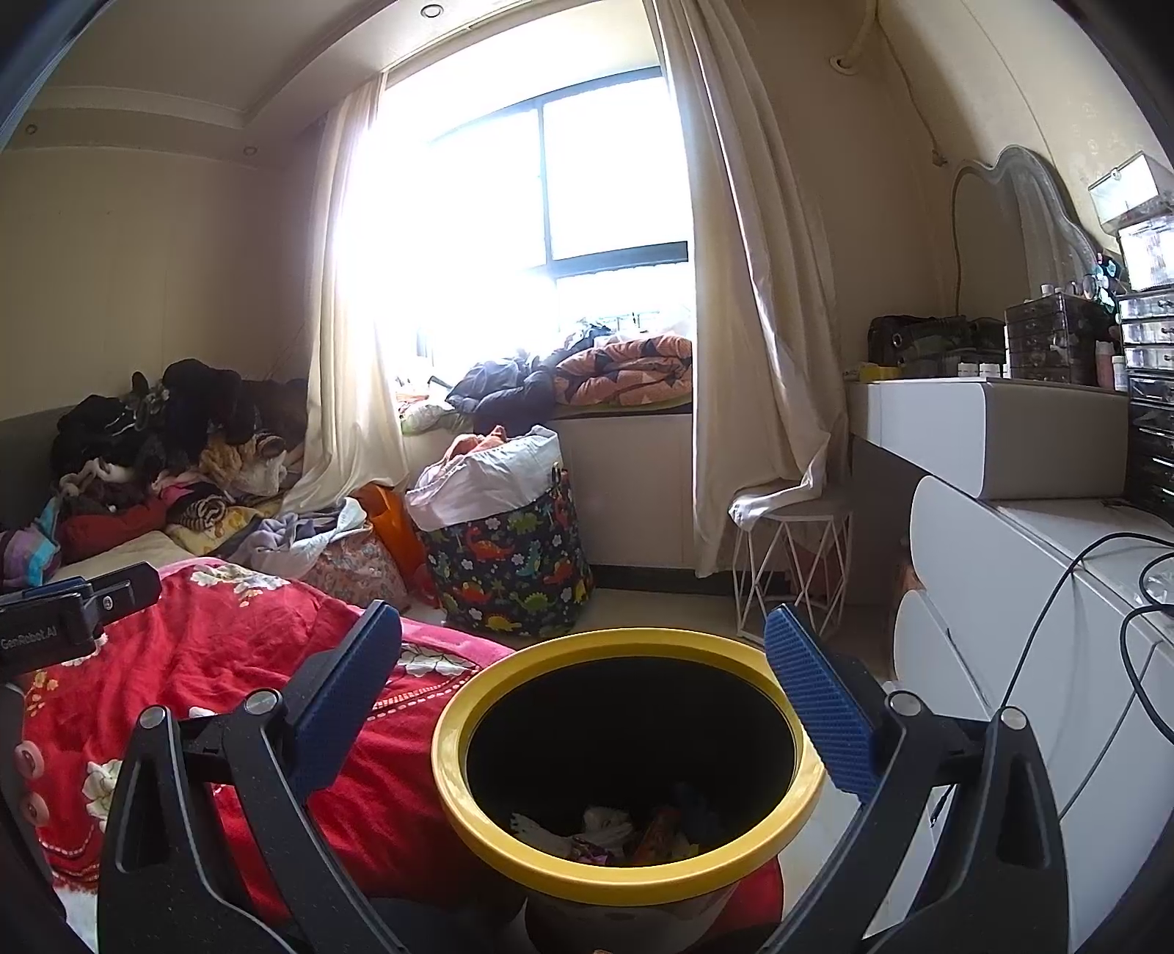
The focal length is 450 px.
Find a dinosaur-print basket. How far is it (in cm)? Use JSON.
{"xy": [511, 574], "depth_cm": 127.7}
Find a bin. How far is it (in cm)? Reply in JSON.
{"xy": [609, 717], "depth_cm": 38.0}
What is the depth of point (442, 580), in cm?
137.5
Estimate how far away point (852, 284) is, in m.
1.127
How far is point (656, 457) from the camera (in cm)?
149.5
